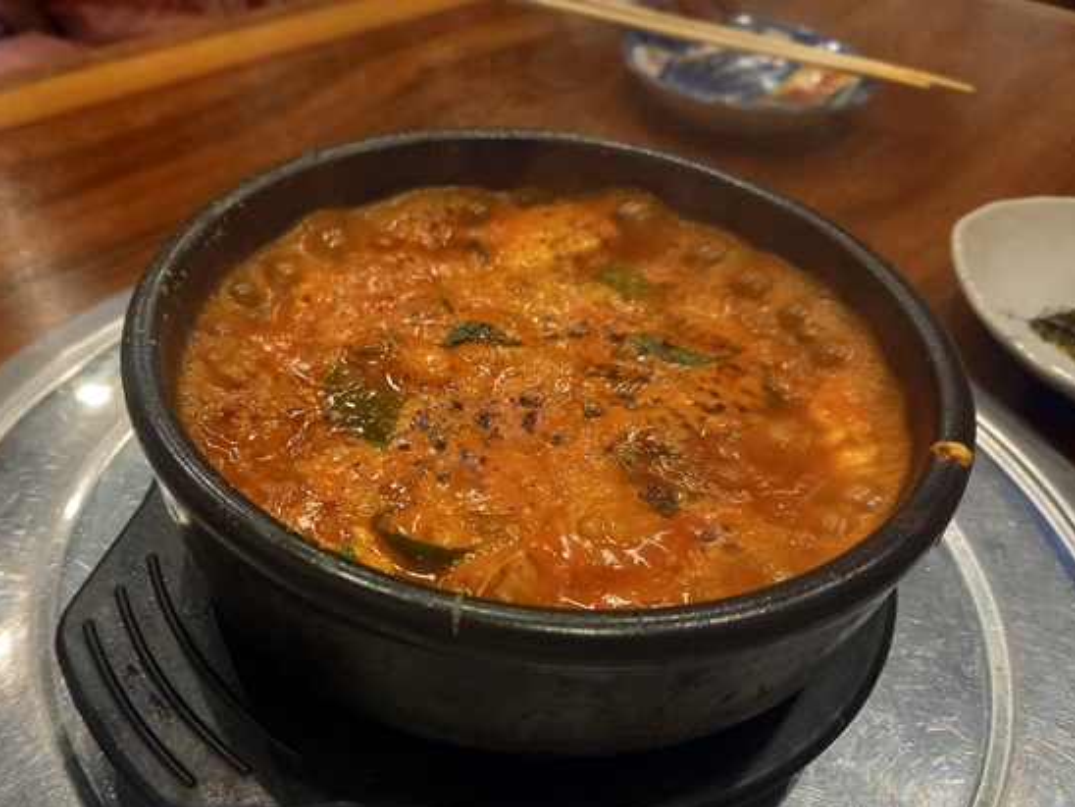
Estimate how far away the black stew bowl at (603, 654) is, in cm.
20.4
